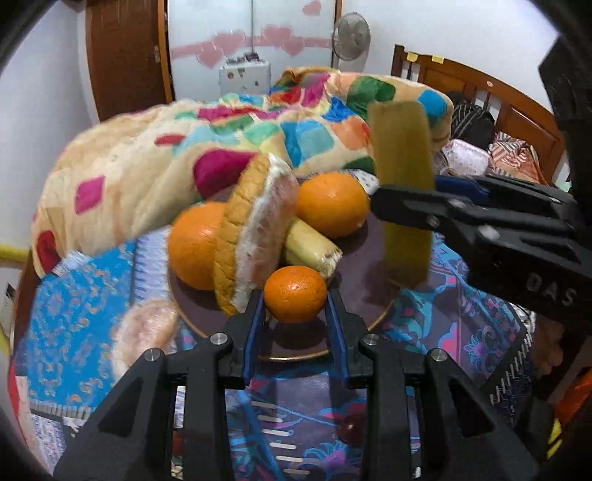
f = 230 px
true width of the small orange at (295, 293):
1.2 in
